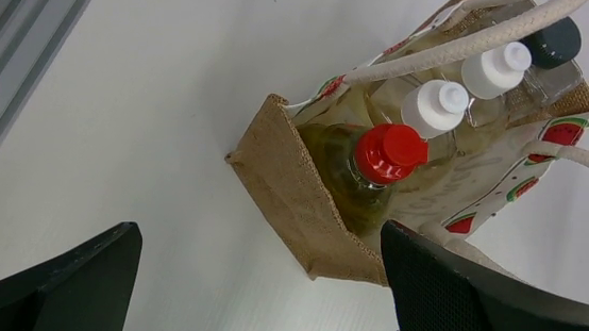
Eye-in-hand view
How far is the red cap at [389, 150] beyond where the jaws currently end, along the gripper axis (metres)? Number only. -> 0.060
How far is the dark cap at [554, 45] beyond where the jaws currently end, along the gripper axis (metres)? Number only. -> 0.149
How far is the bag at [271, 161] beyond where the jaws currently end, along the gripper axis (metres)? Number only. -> 0.122
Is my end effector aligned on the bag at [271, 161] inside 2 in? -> No.
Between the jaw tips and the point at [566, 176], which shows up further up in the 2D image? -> The point at [566, 176].
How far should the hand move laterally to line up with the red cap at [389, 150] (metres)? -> 0.064 to the right
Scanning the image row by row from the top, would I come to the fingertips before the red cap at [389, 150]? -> No.
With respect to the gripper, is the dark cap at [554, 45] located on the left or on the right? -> right
